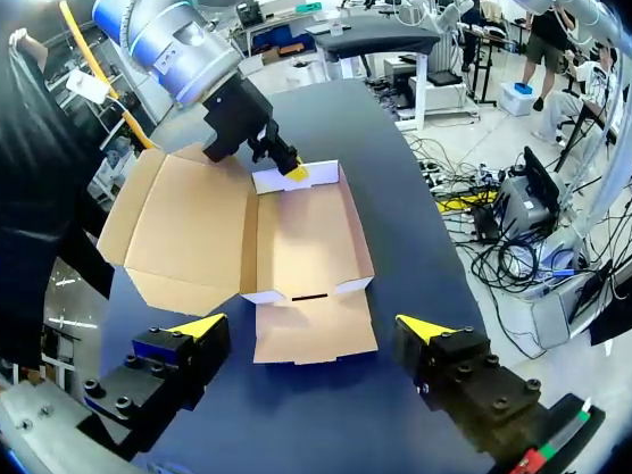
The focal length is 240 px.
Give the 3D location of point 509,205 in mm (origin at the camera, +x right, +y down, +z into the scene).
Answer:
(877, -139, 818)

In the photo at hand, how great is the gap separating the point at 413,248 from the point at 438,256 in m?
0.037

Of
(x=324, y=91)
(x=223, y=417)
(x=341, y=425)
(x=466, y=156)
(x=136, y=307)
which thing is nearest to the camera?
(x=341, y=425)

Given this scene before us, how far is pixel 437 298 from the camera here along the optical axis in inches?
10.45

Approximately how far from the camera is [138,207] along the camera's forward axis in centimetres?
21.9

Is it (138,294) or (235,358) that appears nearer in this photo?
(235,358)

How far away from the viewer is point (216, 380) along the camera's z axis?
26.4cm

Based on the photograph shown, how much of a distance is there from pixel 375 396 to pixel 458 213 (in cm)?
108.6

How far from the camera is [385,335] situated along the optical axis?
0.846 ft

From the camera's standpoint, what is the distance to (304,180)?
376mm

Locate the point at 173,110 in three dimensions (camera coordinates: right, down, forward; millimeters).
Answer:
(-2444, -2161, 3174)

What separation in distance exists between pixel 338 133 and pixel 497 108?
7.434 feet

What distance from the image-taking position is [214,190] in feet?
0.979

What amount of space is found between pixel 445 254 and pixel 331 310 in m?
0.170

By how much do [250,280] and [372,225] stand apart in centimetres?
18.5

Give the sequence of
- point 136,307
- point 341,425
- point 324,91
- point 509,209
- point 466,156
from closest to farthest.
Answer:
point 341,425, point 136,307, point 324,91, point 509,209, point 466,156

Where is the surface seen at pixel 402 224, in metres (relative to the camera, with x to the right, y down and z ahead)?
(0.125, -0.018, 0.330)

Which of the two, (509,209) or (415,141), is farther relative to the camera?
(415,141)

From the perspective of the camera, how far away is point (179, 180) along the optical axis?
0.882ft

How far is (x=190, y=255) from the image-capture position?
23.9 centimetres

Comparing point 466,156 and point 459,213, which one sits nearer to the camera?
point 459,213

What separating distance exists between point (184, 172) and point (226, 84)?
128mm

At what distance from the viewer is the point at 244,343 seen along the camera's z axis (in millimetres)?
286
